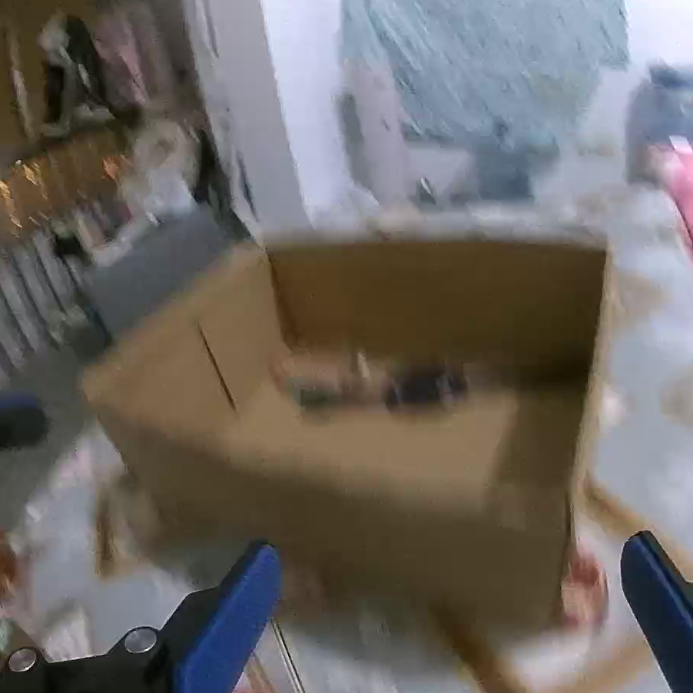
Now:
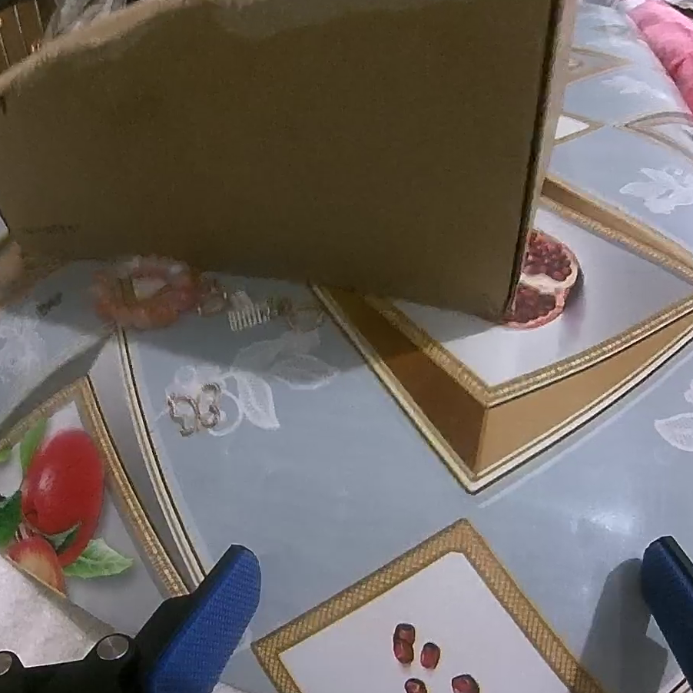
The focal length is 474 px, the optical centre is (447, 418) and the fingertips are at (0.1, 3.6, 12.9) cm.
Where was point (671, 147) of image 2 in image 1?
out of view
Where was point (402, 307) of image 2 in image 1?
[480, 625]
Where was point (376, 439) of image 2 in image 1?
out of view
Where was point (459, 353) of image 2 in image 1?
[516, 662]
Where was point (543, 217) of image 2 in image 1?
[585, 533]
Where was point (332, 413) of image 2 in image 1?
out of view
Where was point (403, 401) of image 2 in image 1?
out of view
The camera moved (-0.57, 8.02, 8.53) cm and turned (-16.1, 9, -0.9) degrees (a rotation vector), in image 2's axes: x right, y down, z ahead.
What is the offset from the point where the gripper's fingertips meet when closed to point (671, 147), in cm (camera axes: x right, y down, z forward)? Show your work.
In image 1: out of view, so can't triangulate
Estimated depth ≈ 22.0 cm
Right of the camera ≈ 13.0 cm
Down from the camera ≈ -15.8 cm
Offset = (right, down, depth) - fingertips = (13.0, -15.8, 22.0) - (0.1, 3.6, 12.9) = (12.9, -19.4, 9.1) cm
Is that point where the fingertips would close? no
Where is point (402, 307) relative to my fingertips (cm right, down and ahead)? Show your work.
In image 1: (480, 625)
Lens distortion: too large to triangulate
Estimated depth ≈ 16.2 cm
Right of the camera = (x - centre x) · depth / focal length = (402 - 447) · 16.2 / 474 = -1.5 cm
Down from the camera = (y - centre y) · depth / focal length = (307 - 418) · 16.2 / 474 = -3.8 cm
Offset = (right, down, depth) - fingertips = (-1.5, -3.8, 16.2) - (0.1, 3.6, 12.9) = (-1.6, -7.4, 3.3) cm
Is that point where the fingertips would close? no
